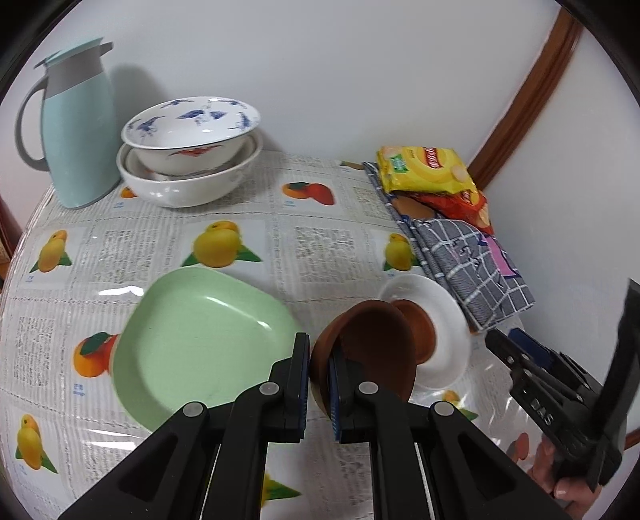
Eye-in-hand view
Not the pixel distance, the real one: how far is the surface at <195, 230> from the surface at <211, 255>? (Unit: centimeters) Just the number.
4.4
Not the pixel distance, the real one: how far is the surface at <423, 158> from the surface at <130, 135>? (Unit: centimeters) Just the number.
45.9
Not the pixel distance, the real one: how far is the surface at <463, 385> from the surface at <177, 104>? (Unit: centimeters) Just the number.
56.2
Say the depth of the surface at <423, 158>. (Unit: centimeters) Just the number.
37.7
